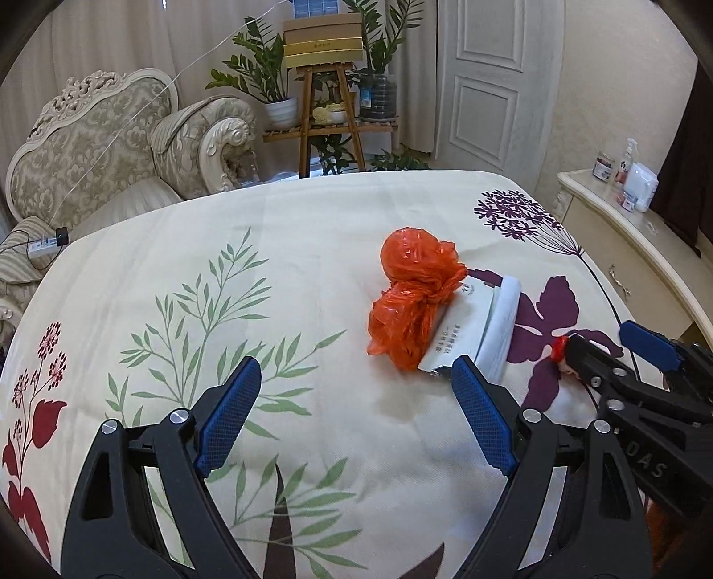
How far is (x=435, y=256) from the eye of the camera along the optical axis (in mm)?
149

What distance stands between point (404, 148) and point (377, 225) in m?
1.972

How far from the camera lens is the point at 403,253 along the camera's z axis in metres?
0.149

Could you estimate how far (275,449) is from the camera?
0.382 ft

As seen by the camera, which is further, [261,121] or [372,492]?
[261,121]

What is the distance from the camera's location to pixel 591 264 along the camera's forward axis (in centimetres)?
19.6

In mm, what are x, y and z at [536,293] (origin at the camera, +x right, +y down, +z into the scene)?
(135, 4, 177)

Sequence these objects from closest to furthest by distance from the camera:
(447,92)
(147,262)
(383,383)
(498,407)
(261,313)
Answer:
(498,407) < (383,383) < (261,313) < (147,262) < (447,92)

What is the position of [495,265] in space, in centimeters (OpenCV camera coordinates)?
(10.9, -1.8, 19.8)

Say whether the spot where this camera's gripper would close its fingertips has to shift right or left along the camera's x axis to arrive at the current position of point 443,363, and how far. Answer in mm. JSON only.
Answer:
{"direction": "right", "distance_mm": 45}

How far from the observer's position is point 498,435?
64 millimetres

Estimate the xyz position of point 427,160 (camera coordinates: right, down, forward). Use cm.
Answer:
(53.0, -97.0, 188.7)

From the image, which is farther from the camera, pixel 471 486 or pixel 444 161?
pixel 444 161

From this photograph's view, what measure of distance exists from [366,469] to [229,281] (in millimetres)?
165

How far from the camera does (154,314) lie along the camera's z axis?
177 mm

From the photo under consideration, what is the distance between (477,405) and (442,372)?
2.09 inches

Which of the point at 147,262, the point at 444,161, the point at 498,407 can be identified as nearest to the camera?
the point at 498,407

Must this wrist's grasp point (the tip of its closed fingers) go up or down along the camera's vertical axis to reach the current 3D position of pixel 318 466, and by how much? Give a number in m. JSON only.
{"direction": "down", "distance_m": 0.051}

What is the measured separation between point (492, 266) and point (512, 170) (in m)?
1.553

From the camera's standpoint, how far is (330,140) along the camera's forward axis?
1076mm

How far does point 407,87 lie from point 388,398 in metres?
2.007

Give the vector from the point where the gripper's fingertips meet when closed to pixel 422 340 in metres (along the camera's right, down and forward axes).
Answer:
(0.034, -0.007, 0.008)

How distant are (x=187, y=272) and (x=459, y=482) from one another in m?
0.248

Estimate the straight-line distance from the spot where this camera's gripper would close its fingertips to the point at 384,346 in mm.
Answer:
15

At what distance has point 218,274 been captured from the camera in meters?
0.205

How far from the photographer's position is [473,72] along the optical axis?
120.4 cm
